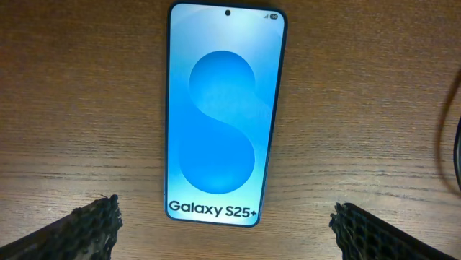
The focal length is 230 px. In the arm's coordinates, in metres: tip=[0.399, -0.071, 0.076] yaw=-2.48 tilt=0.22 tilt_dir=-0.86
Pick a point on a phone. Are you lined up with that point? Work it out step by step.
Phone: at (226, 39)
Going straight down, the gripper lands at: (231, 151)
Gap right in the picture ≈ -0.004 m
Gap up in the picture ≈ 0.076 m
Picture right, in the arm's axes = (cos(yaw), sin(yaw)) = (cos(-2.48), sin(-2.48)) = (-0.789, -0.614)
Picture up, in the arm's axes = (-sin(yaw), cos(yaw)) = (0.614, -0.789)
Move = gap right * picture right + gap up * picture up = -0.004 * (-0.789, -0.614) + 0.076 * (0.614, -0.789) = (0.050, -0.058) m
New position = tip + move = (0.399, -0.071) + (0.050, -0.058) = (0.449, -0.129) m
Distance to move = sqrt(0.050^2 + (-0.058)^2) = 0.077 m
Lined up (within 0.02 m)? 0.077 >= 0.02, so no
